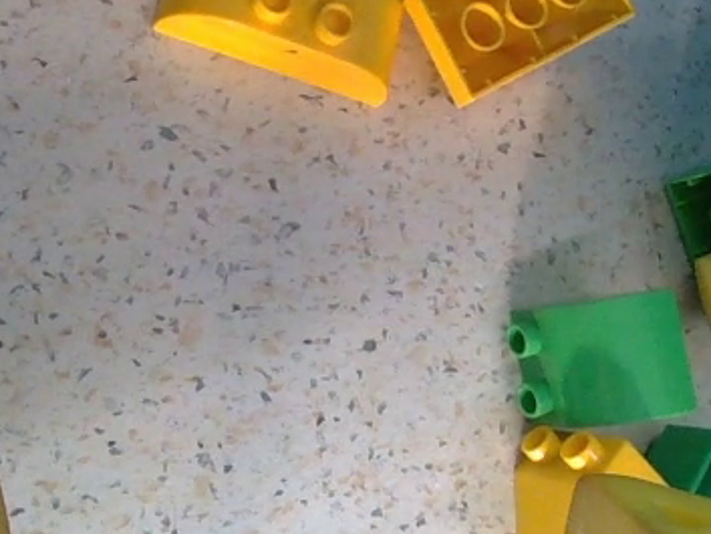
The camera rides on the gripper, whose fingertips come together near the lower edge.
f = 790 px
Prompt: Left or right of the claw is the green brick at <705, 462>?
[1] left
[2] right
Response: 2

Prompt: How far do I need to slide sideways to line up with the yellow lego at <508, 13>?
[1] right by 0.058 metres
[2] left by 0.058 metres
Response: 1

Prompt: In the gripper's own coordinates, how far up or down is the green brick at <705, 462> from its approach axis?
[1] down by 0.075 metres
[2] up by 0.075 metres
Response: 1

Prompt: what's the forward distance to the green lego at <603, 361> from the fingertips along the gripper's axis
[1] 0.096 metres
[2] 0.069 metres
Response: 1

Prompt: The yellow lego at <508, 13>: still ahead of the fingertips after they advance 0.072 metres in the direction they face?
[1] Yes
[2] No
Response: 1

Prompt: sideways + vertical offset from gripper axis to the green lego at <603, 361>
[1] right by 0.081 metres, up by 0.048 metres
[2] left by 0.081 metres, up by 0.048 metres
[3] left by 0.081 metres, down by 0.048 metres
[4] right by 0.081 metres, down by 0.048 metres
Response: 4

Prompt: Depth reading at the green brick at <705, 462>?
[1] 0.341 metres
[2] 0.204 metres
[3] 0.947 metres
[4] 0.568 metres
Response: 2

